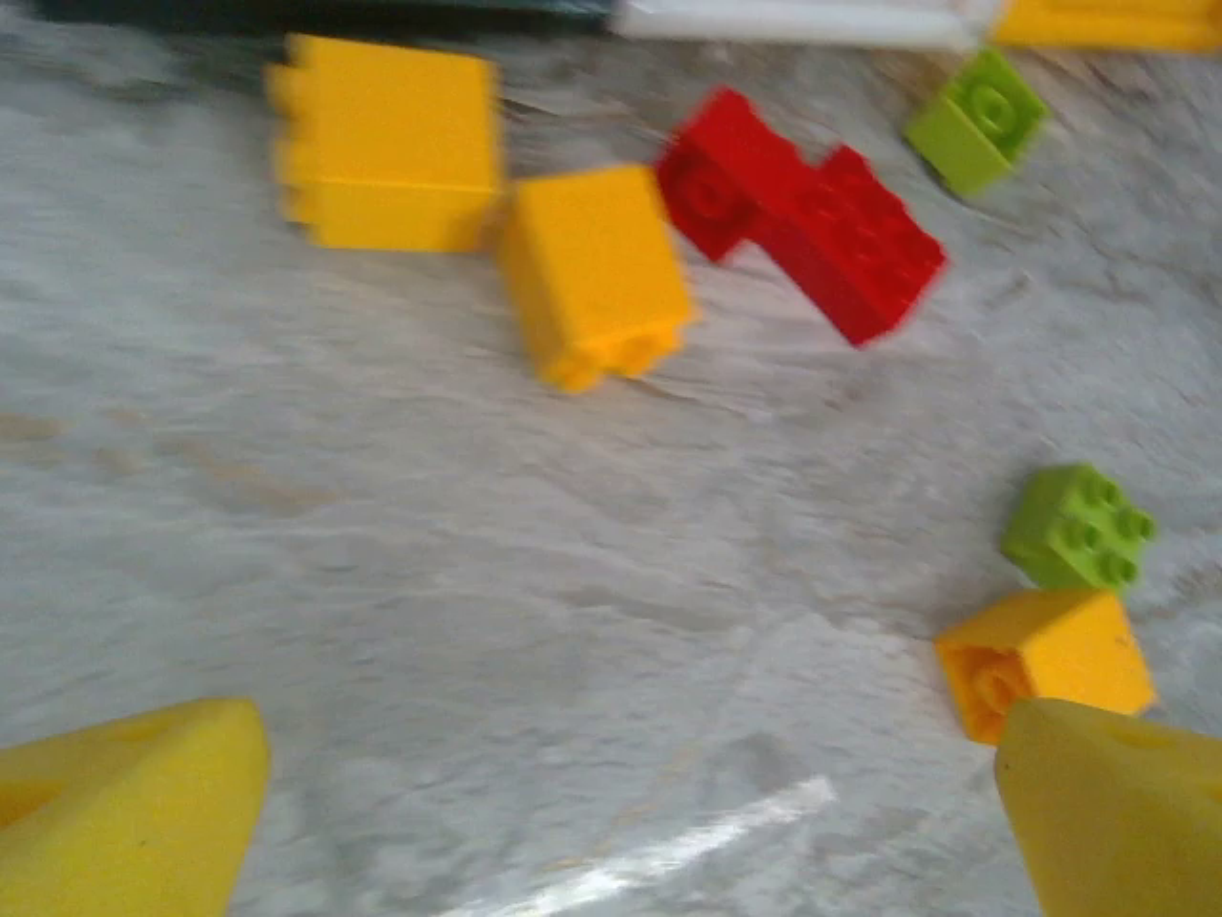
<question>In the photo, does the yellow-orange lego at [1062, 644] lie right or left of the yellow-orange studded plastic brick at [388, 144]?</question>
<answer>right</answer>
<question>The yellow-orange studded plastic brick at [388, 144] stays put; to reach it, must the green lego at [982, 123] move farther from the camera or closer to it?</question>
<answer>closer</answer>
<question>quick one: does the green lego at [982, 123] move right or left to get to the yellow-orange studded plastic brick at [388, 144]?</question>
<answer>left</answer>
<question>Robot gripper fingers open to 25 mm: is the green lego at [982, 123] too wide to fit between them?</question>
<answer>yes</answer>
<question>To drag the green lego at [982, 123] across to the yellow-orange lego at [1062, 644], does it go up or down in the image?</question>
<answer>down</answer>
